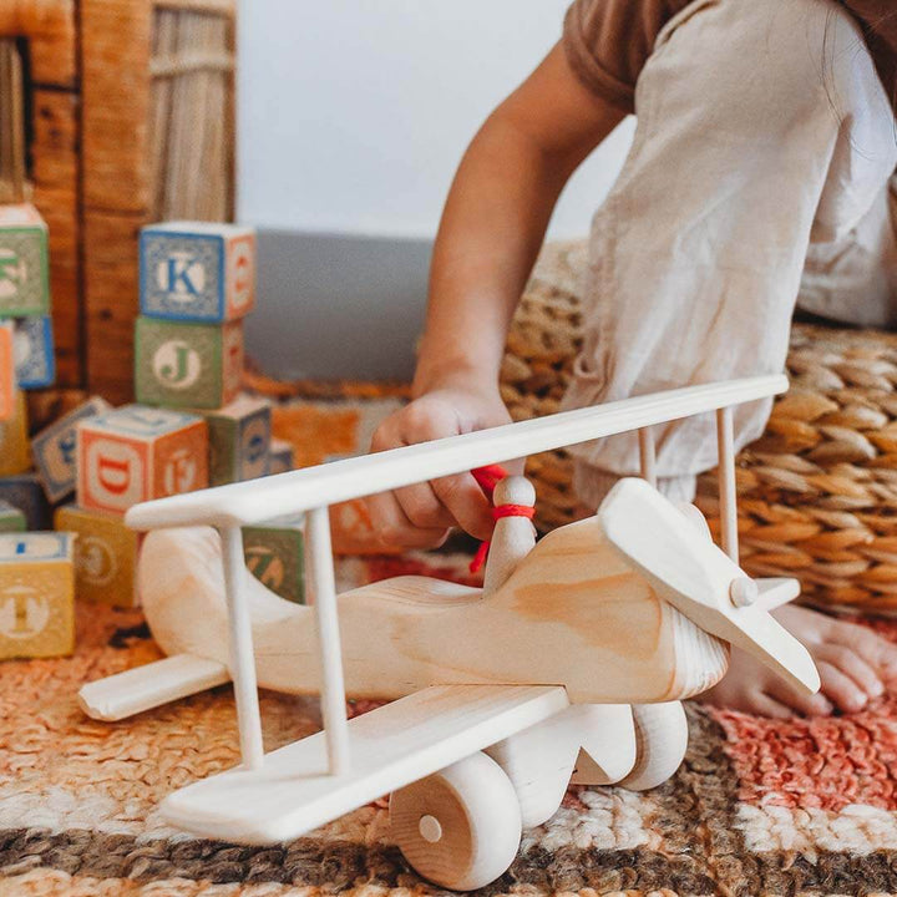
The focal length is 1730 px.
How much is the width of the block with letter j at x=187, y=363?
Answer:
42mm.
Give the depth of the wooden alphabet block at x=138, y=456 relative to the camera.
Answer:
796mm.
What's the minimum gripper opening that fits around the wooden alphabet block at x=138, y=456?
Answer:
45mm.
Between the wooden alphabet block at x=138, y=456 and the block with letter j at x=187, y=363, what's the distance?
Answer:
79mm.
